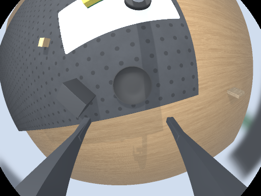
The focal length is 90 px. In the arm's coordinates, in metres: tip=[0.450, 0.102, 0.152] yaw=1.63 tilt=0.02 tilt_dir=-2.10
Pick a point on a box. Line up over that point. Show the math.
Box: pixel (75, 96)
Spot straight below the gripper: (129, 85)
Gap right in the image ≈ -0.147 m
Gap up in the image ≈ -0.010 m
Image right, in the arm's axes = (cos(yaw), sin(yaw)) = (cos(1.63), sin(1.63)) = (-0.059, 0.998)
Image up, in the arm's axes = (-sin(yaw), cos(yaw)) = (-0.998, -0.059)
Move = gap right × image right + gap up × image up = -0.147 × (-0.059, 0.998) + (-0.010) × (-0.998, -0.059) = (0.019, -0.146) m
New position = tip + move = (0.450, 0.102) + (0.019, -0.146) = (0.469, -0.044) m
Distance to move = √(0.019² + (-0.146)²) = 0.147 m
Lined up before moving (within 0.02 m)? 0.147 ≥ 0.02, so no
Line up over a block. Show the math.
Block: pixel (44, 42)
Spot straight below the gripper: (129, 85)
Gap right in the image ≈ -0.332 m
Gap up in the image ≈ 0.195 m
Image right, in the arm's axes = (cos(yaw), sin(yaw)) = (cos(1.63), sin(1.63)) = (-0.059, 0.998)
Image up, in the arm's axes = (-sin(yaw), cos(yaw)) = (-0.998, -0.059)
Move = gap right × image right + gap up × image up = -0.332 × (-0.059, 0.998) + 0.195 × (-0.998, -0.059) = (-0.175, -0.343) m
New position = tip + move = (0.450, 0.102) + (-0.175, -0.343) = (0.275, -0.241) m
Distance to move = √((-0.175)² + (-0.343)²) = 0.385 m
Lined up before moving (within 0.02 m)? 0.385 ≥ 0.02, so no
